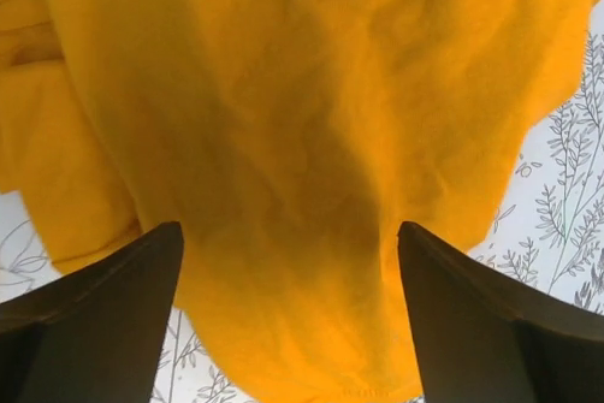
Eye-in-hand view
How far ahead along the tool axis is the cloth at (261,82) from the TCP (centimeters)?
Answer: 1.8cm
how far left-right is the cloth relative to the hand
[centimeters]
Answer: 0.7cm left
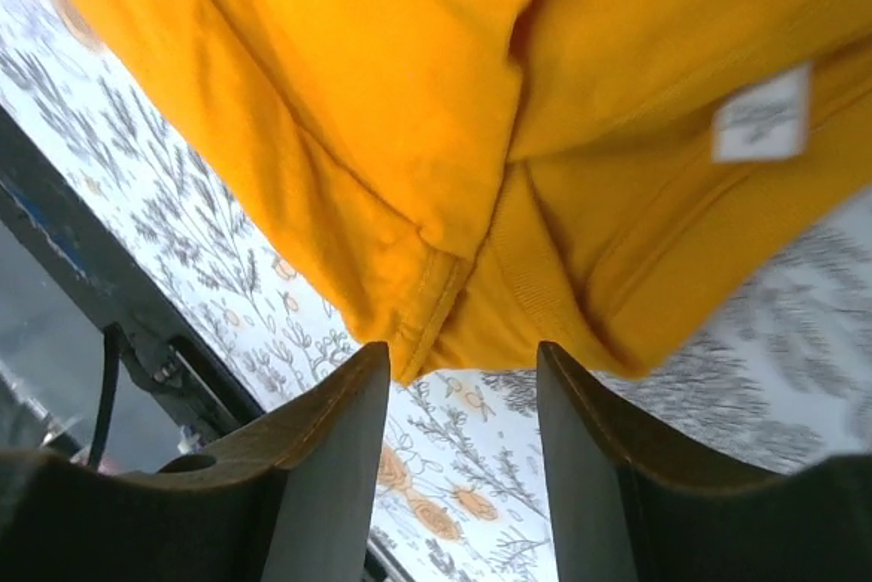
How far ahead along the tool axis is the small white tag from the TCP (centimeters)?
Answer: 0.8cm
how far left-right is the small white tag relative to the hand
[a] 5.4cm right [b] 5.4cm left
Answer: [a] 5.4cm right
